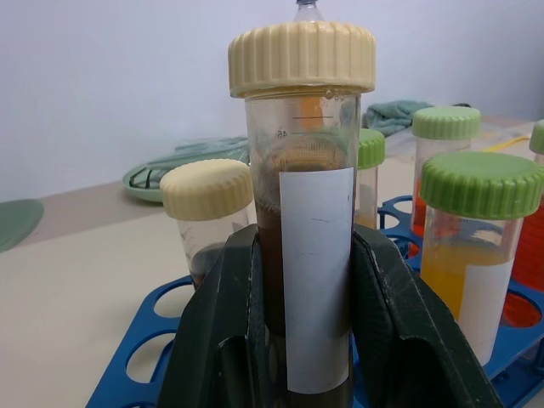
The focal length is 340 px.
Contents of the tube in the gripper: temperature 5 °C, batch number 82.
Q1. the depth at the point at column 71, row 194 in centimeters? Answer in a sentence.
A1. The distance from the camera to the point at column 71, row 194 comes out to 50.5 centimeters.

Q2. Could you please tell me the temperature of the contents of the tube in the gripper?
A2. 5 °C

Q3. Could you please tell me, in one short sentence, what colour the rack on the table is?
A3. The rack is blue.

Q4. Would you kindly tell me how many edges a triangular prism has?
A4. Nine edges

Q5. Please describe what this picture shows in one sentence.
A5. A black gripper holds a clear, labelled tube with a cream cap and dark brown contents, with other capped containers, a blue rack and a green cloth on a pale table behind it.

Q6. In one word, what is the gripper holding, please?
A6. Tube

